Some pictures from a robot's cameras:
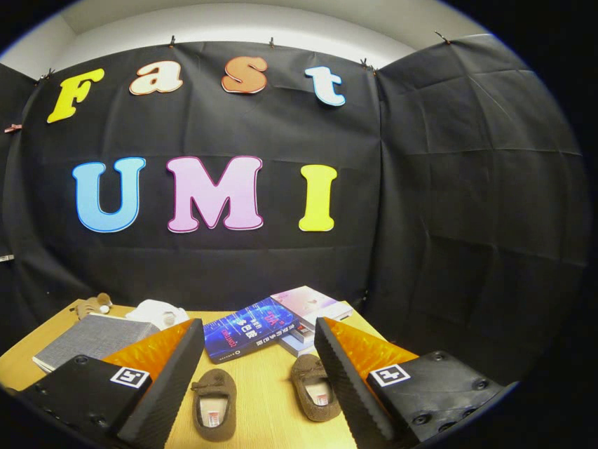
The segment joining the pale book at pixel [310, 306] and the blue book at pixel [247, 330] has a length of 21 cm.
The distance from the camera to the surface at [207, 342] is 51 cm.
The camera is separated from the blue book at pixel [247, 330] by 55 cm.
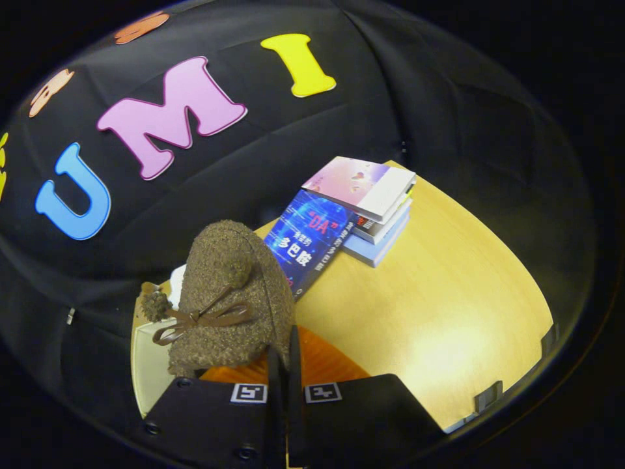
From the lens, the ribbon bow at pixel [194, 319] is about 10 cm away.
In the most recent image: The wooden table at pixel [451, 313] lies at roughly 30 cm from the camera.
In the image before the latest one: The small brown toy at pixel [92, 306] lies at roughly 52 cm from the camera.
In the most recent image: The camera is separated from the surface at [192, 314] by 10 cm.
